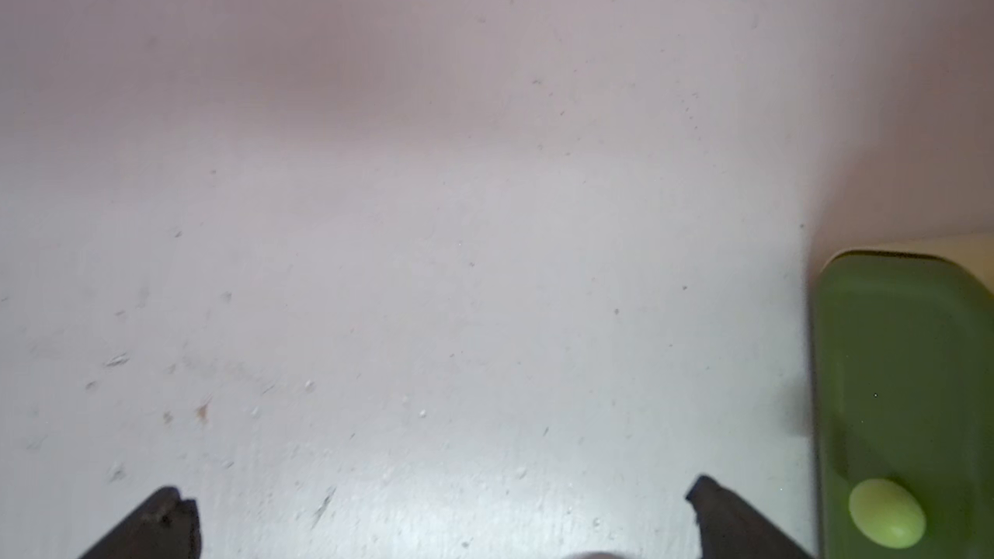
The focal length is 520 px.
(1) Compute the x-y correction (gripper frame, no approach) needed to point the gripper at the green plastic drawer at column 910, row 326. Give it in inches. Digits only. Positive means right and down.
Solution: (7.5, 1.6)
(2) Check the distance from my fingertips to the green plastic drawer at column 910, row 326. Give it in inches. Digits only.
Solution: 8.8
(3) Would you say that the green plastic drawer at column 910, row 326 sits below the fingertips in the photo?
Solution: no
